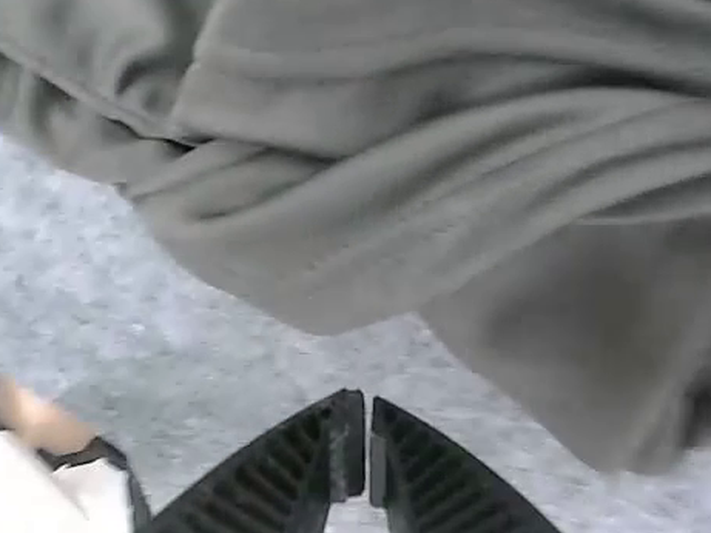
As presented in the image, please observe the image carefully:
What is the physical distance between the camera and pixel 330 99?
0.140 meters

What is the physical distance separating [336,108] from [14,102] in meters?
0.082

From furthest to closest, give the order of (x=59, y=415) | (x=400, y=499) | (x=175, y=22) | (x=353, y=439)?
(x=59, y=415) > (x=175, y=22) > (x=353, y=439) > (x=400, y=499)

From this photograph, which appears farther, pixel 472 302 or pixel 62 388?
pixel 62 388

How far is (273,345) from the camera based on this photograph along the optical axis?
19.1 cm

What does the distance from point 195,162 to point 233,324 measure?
5.5cm

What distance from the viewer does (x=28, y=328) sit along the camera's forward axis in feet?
0.672

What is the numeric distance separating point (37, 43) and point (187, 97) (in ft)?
0.145

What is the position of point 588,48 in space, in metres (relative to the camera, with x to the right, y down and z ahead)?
(0.044, -0.041, 0.130)

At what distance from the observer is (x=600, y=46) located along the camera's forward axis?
0.428 ft

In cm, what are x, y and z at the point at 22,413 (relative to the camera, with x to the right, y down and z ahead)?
(-10.6, 4.7, 23.0)

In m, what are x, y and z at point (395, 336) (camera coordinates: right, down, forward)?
(0.010, 0.018, 0.181)

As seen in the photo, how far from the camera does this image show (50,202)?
0.608 ft

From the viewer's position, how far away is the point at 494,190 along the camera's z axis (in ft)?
0.444

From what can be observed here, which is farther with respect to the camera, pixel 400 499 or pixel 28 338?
pixel 28 338

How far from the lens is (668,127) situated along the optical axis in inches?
5.02

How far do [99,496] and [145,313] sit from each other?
0.070 m

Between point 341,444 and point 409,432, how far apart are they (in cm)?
1.2

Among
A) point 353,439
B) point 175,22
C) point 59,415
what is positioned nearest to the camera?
point 353,439

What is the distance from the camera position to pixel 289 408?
0.200 meters

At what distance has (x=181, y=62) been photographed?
0.525 ft

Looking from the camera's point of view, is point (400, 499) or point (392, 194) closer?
point (400, 499)

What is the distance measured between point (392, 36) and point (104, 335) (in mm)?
121
